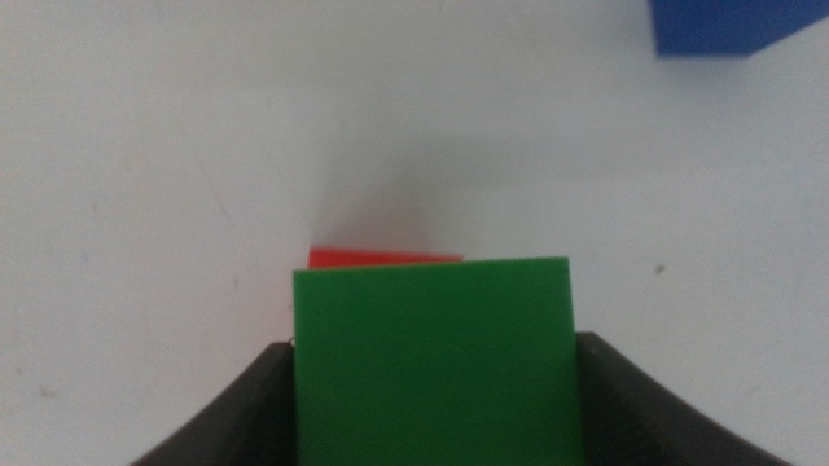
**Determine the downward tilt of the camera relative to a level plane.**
About 80°

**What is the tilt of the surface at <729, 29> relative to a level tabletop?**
About 78°

